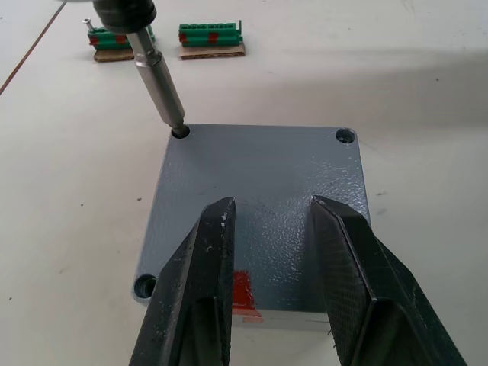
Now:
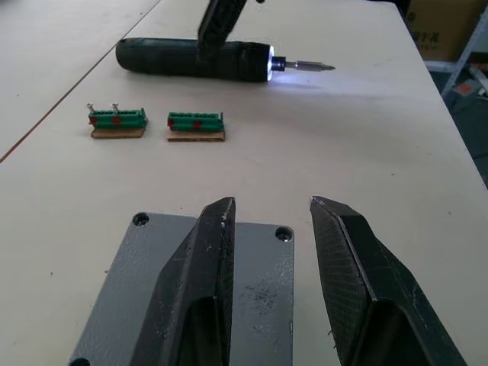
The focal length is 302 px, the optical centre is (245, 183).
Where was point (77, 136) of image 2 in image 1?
[77, 60]
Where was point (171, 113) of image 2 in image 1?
[182, 26]
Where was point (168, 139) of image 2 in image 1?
[181, 57]
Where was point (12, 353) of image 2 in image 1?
[61, 283]
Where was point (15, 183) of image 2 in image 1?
[20, 117]
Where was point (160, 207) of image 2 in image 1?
hidden
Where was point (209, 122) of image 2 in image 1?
[226, 33]
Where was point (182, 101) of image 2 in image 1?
[190, 15]
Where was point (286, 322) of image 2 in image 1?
hidden
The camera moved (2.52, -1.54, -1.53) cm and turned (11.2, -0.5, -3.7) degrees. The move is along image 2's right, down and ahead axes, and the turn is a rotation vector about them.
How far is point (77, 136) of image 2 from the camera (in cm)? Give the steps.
Match in image 1: (77, 60)
Lens distortion: small
With the camera's turn undone = (77, 60) rotated by (-11.2, 0.5, 3.7) degrees = (96, 115)
Shift in y = 115 - 136 = -21 px
Pixels from centre = 115 - 183 = -68 px
Depth = (focal length * move down - pixels from centre * move ahead) / shift = (302 * (-1.54) - (-68) * (-1.53)) / (-21) = (-465.08 - 104.04) / (-21) = -569.12 / (-21) = 27.1 cm
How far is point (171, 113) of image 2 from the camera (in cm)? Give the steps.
Match in image 1: (182, 26)
Lens distortion: small
With the camera's turn undone = (182, 26) rotated by (-11.2, 0.5, 3.7) degrees = (197, 92)
Shift in x = 197 - 171 = 26 px
Pixels from centre = 197 - 245 = -48 px
Depth = (focal length * move right - pixels from centre * move ahead) / shift = (302 * 2.52 - (-48) * (-1.53)) / 26 = (761.04 - 73.44) / 26 = 687.6 / 26 = 26.4 cm
